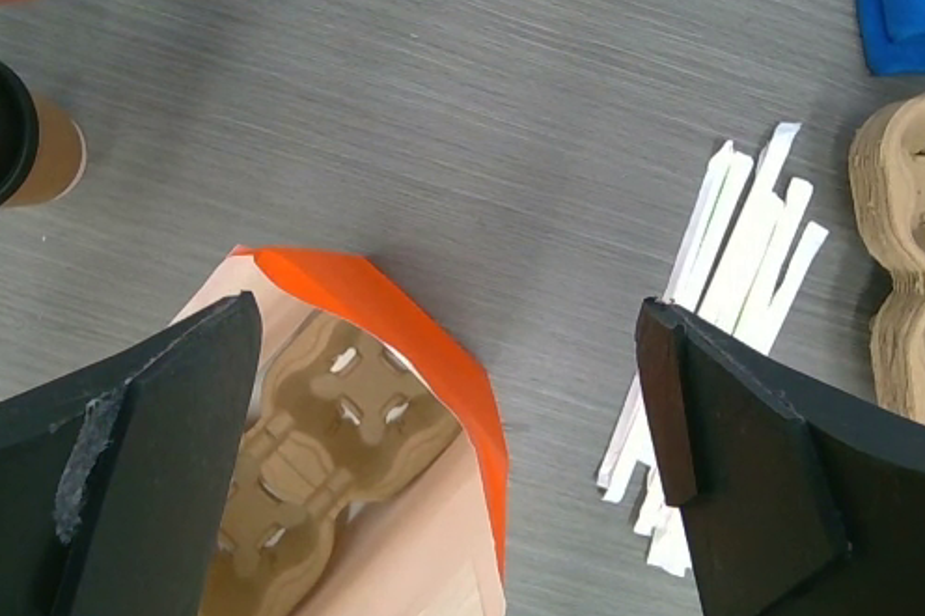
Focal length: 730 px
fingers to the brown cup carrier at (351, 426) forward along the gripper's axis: 4.5 inches.
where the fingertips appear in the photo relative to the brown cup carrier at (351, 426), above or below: Above.
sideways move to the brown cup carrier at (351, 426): 2.6 inches left.
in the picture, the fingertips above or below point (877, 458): Above.
